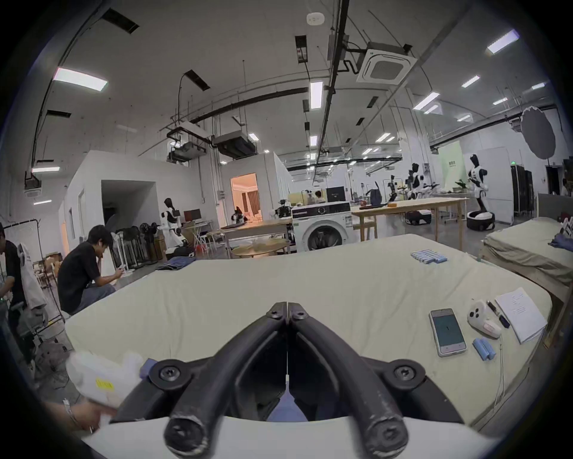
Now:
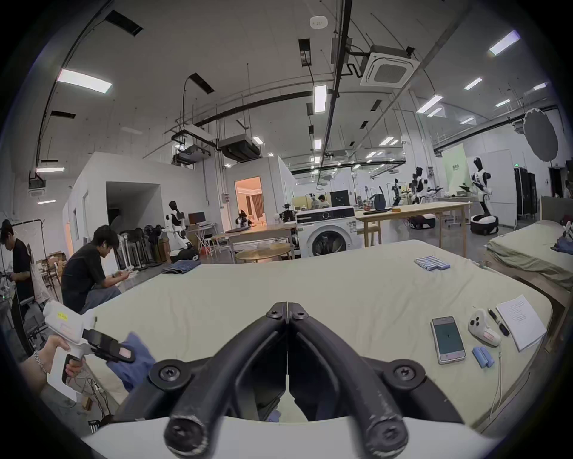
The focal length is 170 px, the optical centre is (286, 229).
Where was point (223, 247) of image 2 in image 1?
[219, 244]
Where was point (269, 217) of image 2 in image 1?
[265, 213]
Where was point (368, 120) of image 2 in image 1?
[364, 117]
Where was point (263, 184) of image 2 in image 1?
[258, 180]
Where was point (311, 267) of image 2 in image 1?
[308, 263]
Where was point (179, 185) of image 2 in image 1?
[175, 183]
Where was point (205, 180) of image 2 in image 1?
[201, 177]
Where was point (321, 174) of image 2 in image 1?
[317, 170]
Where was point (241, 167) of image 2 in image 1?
[237, 164]
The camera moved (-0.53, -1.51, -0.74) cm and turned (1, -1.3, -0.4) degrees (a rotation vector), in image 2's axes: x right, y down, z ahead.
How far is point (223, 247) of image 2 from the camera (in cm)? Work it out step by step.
Match in image 1: (219, 244)
Lens distortion: small
With the camera's turn undone = (219, 244) rotated by (-1, 1.3, 0.4) degrees = (223, 246)
Shift in y = 246 - 247 = -1 px, too small to triangulate
Depth ≈ 502.1 cm
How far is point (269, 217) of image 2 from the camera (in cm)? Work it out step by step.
Match in image 1: (265, 213)
Lens distortion: small
With the camera's turn undone = (265, 213) rotated by (-1, 1.3, 0.4) degrees = (269, 216)
Shift in y = 216 - 217 = -1 px, too small to triangulate
Depth ≈ 679.2 cm
